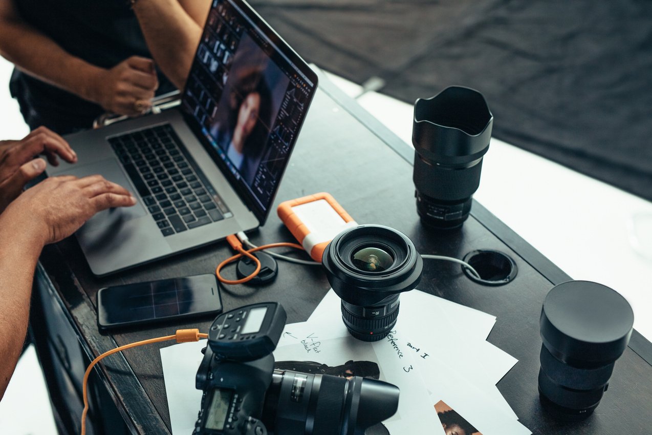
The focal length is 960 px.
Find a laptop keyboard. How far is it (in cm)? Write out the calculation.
Location: (168, 180)
Opposite edges: (128, 133), (206, 223)
Apparent size = √((206 − 128)² + (223 − 133)²) = 119 px
Actual size ≈ 16.5 cm
Distance from the camera = focal length × actual size / apparent size = 960 × 16.5 / 119 = 133.1 cm
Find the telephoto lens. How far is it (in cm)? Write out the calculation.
Location: (449, 154)
Opposite edges: (439, 228), (457, 86)
Apparent size = √((457 − 439)² + (228 − 86)²) = 143 px
Actual size ≈ 18.1 cm
Distance from the camera = focal length × actual size / apparent size = 960 × 18.1 / 143 = 121.5 cm
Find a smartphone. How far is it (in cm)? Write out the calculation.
Location: (157, 301)
Opposite edges: (97, 310), (218, 292)
Apparent size = √((218 − 97)² + (310 − 292)²) = 122 px
Actual size ≈ 14.8 cm
Distance from the camera = focal length × actual size / apparent size = 960 × 14.8 / 122 = 116.5 cm
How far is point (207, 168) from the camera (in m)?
1.344
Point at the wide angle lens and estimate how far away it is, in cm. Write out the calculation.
Location: (371, 276)
Opposite edges: (368, 340), (373, 225)
Apparent size = √((373 − 368)² + (340 − 225)²) = 115 px
Actual size ≈ 12.8 cm
Distance from the camera = focal length × actual size / apparent size = 960 × 12.8 / 115 = 106.9 cm
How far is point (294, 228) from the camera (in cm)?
123.5
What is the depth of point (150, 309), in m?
1.149
